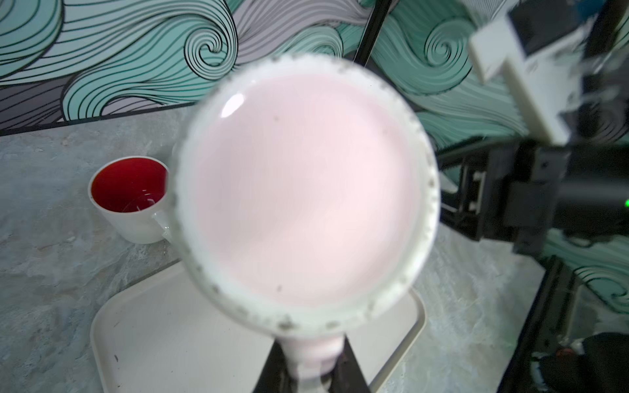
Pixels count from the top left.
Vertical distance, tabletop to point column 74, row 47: 92 millimetres
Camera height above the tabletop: 334 millimetres
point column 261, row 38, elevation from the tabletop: 100 millimetres
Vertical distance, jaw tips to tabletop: 231 millimetres
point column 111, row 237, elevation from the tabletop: 0 millimetres
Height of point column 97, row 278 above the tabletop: 0 millimetres
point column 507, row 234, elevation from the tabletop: 236 millimetres
